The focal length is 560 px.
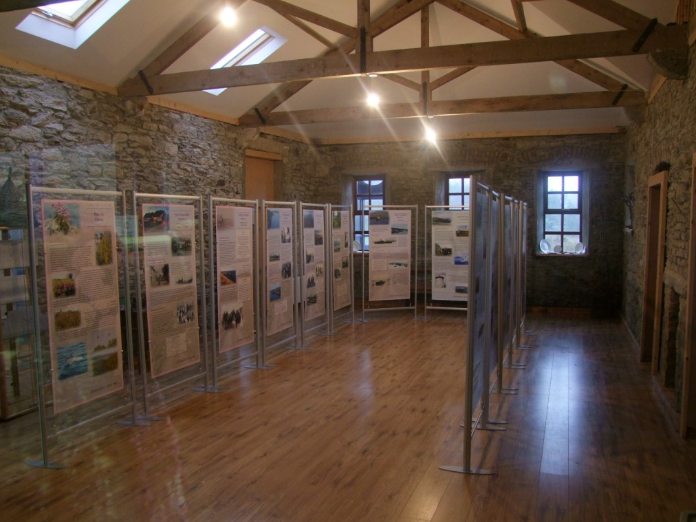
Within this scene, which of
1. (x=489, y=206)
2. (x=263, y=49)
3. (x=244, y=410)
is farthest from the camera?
(x=263, y=49)

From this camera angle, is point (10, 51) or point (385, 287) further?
point (385, 287)

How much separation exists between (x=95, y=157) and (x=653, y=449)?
589cm

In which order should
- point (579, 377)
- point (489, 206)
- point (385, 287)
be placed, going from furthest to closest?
point (385, 287)
point (579, 377)
point (489, 206)

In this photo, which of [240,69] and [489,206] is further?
[240,69]

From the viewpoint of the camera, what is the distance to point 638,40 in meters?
4.90

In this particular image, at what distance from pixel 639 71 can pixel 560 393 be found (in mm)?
3937

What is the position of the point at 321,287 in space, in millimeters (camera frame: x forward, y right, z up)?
(7633, -362, -357)

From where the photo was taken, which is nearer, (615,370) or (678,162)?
(678,162)

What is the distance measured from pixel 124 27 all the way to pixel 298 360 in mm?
4025

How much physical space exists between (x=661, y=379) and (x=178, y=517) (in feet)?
14.8

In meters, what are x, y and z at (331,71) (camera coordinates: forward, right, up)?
(5.90, -0.17, 2.00)

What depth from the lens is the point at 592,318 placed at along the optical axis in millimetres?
9434

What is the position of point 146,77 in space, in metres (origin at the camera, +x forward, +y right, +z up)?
(6.37, -2.29, 2.09)

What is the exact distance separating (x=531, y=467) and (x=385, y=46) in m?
6.35

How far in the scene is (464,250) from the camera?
8.89 m

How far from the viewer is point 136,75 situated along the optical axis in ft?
20.9

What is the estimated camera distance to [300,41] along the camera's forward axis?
7401mm

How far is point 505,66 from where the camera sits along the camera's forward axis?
8218 millimetres

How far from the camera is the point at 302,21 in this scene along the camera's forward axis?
6964mm

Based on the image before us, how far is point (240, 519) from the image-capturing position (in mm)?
3028

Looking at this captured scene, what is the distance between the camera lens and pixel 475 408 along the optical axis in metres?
4.19

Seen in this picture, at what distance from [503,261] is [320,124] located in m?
6.47
